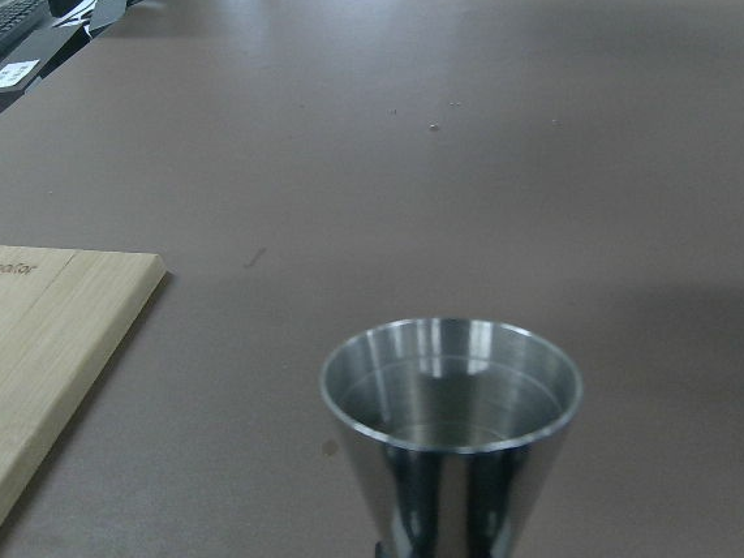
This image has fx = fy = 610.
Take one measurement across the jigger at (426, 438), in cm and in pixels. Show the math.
Physical span: about 3.8 cm
Edge pixels: (342, 438), (562, 438)
Span in the image = 562 - 342 = 220 px
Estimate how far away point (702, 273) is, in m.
0.374
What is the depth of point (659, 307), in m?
0.357
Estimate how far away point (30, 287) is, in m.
0.403
